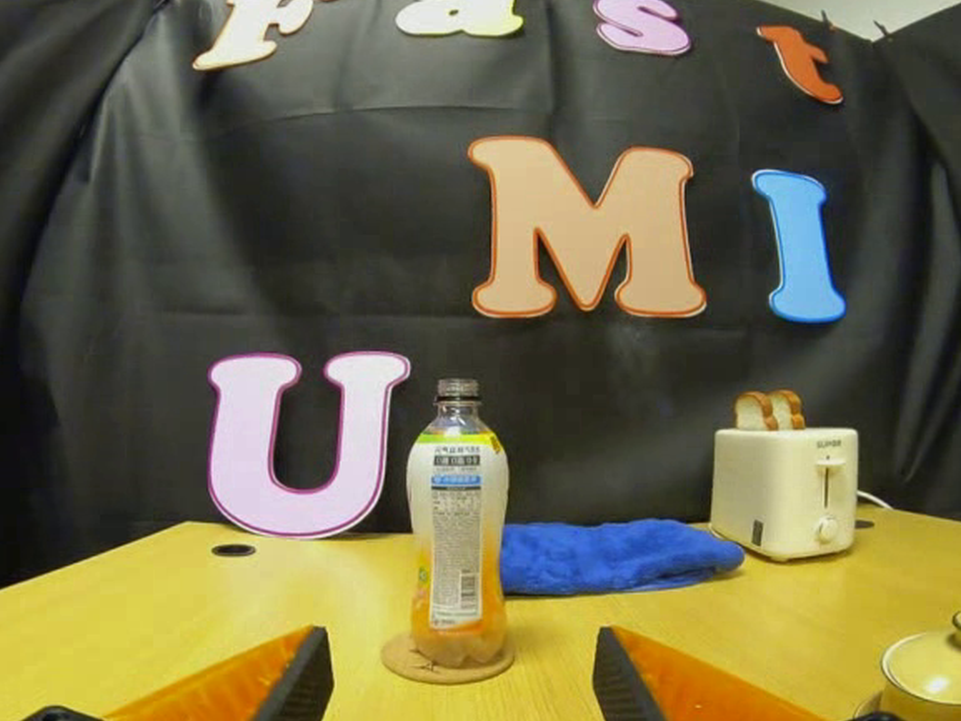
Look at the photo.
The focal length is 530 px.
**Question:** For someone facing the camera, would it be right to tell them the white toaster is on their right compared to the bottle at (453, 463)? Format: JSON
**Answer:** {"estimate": "no"}

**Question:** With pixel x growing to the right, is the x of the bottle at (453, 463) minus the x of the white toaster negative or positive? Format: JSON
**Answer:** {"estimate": "negative"}

